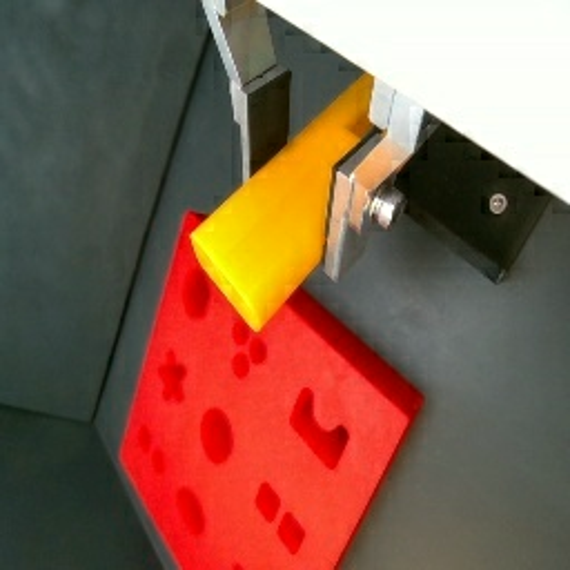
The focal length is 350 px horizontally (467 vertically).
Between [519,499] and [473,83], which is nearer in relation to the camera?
[473,83]

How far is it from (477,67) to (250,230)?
0.09 m

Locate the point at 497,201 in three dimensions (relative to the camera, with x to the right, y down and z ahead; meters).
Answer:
(0.139, -0.041, 0.219)

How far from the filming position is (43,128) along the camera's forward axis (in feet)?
1.21

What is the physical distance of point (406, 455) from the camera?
26.2 centimetres

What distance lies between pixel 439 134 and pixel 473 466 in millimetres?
173

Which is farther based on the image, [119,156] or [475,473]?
[119,156]

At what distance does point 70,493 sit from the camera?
17.32 inches

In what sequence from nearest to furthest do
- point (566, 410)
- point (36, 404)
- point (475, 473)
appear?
point (566, 410) → point (475, 473) → point (36, 404)

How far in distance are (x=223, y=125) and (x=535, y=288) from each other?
0.953 ft

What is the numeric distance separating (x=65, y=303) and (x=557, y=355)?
49.5cm

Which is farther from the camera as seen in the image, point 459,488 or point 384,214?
point 459,488

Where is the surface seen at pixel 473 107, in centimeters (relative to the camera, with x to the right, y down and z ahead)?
(3.7, -2.6, 6.5)

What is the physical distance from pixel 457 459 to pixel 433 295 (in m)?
0.09

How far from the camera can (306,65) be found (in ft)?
1.01

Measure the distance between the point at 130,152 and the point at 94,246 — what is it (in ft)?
0.33

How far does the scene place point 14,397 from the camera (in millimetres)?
471

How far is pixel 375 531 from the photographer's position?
275 millimetres

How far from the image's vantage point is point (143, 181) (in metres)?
0.40

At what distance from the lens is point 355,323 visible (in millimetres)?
283

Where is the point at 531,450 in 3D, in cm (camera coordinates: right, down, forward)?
(16.0, 7.8, 21.9)

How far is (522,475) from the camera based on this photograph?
22.2cm

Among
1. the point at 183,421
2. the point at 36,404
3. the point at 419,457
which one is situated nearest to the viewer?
the point at 419,457
